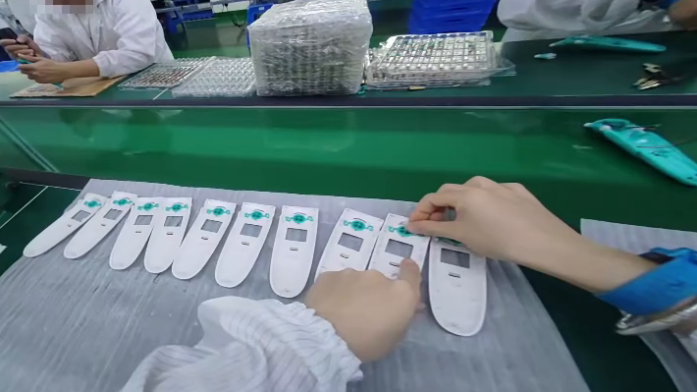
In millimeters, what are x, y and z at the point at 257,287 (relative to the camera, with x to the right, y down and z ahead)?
(-89, 123, 317)

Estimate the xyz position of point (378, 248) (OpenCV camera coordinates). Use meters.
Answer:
(0.025, 0.071, 0.372)

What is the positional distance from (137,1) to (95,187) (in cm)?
84.9

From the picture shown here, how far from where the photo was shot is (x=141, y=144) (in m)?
1.157

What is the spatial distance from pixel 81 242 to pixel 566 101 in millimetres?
770

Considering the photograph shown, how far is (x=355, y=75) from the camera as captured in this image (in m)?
0.615

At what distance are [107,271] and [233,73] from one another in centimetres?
68.4

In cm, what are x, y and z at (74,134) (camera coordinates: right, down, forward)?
(-96.0, -28.7, 83.1)

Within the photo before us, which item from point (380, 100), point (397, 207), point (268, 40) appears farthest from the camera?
point (380, 100)

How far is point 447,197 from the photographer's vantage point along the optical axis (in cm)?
35.2

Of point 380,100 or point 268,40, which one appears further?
point 380,100

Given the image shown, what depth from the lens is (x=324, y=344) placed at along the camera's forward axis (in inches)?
8.17

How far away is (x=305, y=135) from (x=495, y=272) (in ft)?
1.721

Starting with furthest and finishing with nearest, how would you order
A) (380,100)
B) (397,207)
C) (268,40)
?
(380,100) > (268,40) > (397,207)

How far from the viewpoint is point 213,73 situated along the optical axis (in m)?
0.719

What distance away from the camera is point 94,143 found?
934 mm

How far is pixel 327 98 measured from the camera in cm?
67.4

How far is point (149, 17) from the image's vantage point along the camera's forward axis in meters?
0.733

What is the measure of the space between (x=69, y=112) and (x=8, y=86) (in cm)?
69.1

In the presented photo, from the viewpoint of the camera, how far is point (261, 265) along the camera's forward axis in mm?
334

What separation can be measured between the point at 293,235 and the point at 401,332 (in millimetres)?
156

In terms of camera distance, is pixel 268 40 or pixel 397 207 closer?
pixel 397 207
